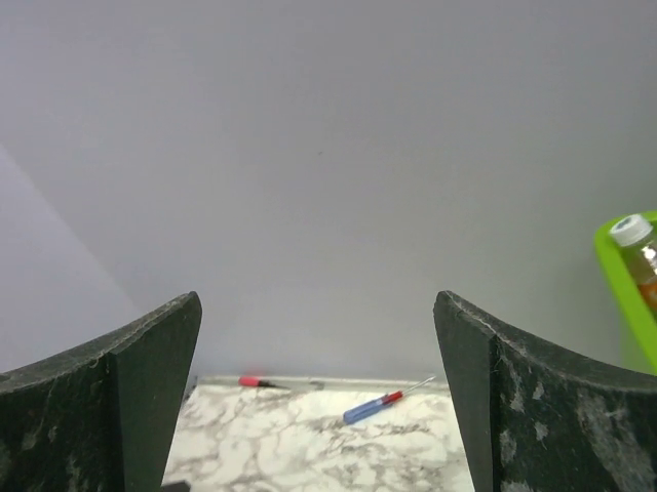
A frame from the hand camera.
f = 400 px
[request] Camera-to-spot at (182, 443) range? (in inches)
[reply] 34 inches
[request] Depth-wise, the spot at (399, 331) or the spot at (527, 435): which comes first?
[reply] the spot at (527, 435)
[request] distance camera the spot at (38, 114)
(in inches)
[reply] 26 inches
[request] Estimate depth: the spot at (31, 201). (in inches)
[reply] 29 inches
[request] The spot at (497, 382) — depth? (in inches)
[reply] 4 inches
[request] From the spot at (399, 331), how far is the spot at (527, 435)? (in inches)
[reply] 26 inches
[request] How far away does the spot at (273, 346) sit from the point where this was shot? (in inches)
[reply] 34 inches
